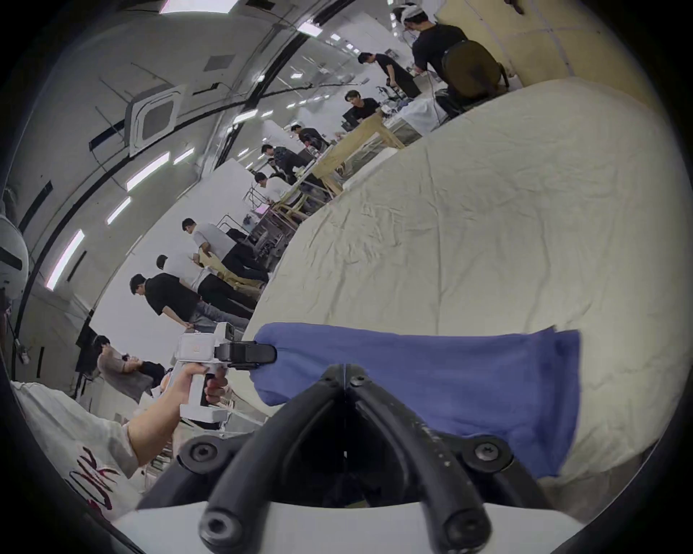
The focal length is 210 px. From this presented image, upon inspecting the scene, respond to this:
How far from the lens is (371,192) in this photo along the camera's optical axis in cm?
80.7

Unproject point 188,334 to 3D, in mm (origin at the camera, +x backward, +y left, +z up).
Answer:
(-352, 349, -126)

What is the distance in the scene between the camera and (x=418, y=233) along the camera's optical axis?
443mm

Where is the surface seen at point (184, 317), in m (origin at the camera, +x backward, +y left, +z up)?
(-1.838, 1.846, -0.455)

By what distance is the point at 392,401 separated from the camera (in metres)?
0.074

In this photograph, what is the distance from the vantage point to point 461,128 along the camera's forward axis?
22.74 inches

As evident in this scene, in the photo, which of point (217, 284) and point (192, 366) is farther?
point (217, 284)

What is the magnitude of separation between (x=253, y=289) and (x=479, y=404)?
3.695 m

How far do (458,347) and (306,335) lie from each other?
0.243 meters

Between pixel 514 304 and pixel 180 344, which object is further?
pixel 180 344

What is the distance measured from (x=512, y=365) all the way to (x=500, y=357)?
19 mm

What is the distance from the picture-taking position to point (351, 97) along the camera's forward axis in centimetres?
229.2

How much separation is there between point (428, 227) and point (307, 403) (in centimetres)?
44.0

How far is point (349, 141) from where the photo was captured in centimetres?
91.5

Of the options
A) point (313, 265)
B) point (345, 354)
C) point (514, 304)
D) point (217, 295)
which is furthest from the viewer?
point (217, 295)

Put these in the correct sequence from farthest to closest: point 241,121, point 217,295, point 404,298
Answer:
point 241,121 > point 217,295 > point 404,298

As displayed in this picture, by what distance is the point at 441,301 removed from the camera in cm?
30.9

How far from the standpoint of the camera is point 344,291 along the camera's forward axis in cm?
53.1

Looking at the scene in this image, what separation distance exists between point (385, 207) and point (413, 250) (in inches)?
10.66

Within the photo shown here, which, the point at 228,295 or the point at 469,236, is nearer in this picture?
the point at 469,236

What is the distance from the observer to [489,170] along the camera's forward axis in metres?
0.363

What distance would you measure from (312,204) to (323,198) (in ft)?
0.788

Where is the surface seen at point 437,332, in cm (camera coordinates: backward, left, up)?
(-28.4, -13.7, -8.3)
